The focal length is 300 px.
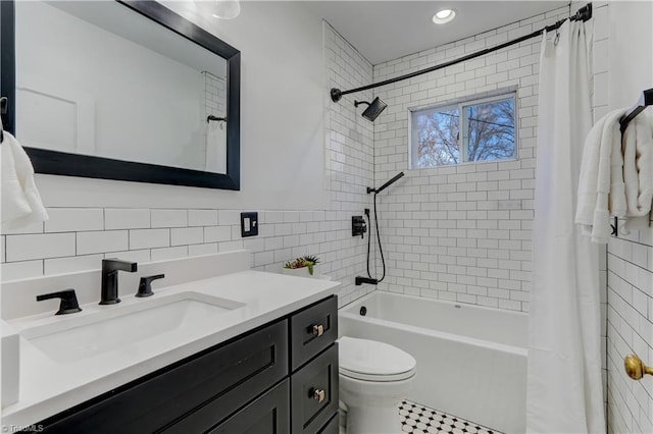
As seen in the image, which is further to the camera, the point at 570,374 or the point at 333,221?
the point at 333,221

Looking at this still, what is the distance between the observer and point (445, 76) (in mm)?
2572

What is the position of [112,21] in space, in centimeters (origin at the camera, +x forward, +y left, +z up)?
(111, 78, 71)

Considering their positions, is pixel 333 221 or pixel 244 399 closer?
pixel 244 399

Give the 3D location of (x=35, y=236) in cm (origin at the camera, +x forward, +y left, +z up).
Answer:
(90, 86, -6)

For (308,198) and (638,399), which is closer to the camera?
(638,399)

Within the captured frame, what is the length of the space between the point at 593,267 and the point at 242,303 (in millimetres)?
1659

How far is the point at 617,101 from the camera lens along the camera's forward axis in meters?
1.29

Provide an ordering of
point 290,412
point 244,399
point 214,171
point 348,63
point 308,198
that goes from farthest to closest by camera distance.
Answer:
1. point 348,63
2. point 308,198
3. point 214,171
4. point 290,412
5. point 244,399

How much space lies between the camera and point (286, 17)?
6.26 ft

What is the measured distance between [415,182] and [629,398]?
73.6 inches

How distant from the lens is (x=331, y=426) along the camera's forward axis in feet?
3.96

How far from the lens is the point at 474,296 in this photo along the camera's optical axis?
2480mm

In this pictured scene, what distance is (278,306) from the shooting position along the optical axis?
3.06ft

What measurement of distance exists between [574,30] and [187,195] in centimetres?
211

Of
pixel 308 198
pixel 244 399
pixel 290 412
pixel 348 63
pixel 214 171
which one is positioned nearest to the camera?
pixel 244 399

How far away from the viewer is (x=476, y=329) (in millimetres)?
2424

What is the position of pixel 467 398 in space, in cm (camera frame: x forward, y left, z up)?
(183, -85, -110)

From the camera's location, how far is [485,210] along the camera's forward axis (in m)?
2.43

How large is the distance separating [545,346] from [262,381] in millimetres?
1506

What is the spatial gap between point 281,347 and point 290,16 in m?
1.97

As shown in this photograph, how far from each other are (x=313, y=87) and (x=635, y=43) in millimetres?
1630

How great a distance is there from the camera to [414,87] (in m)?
2.71
